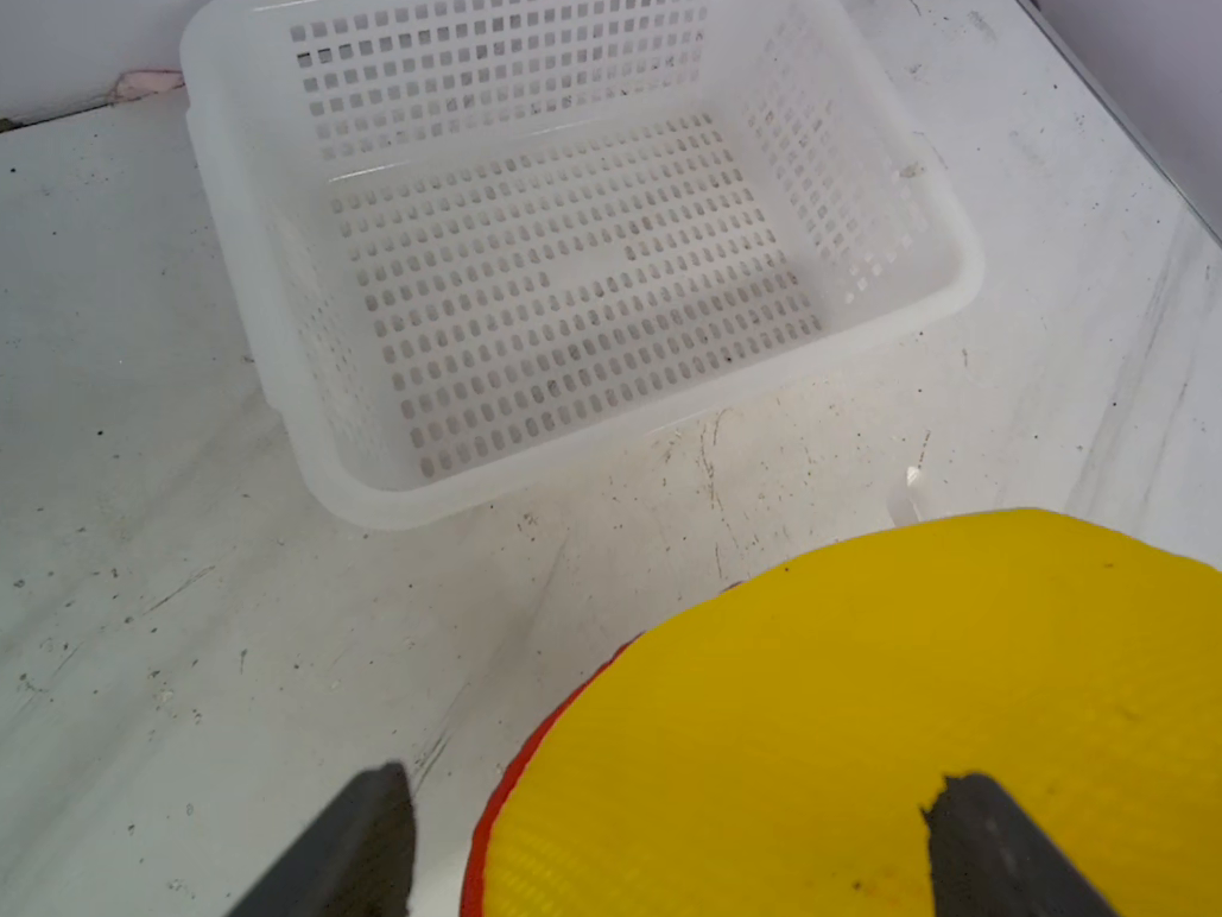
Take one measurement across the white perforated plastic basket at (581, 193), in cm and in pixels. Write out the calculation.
Actual size ≈ 35.4 cm
Edges: (235, 295), (865, 49)
Size in pixels = √((865 − 235)² + (295 − 49)²) = 676 px
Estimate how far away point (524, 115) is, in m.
0.51
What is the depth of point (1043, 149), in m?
0.63
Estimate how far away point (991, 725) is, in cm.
13.8
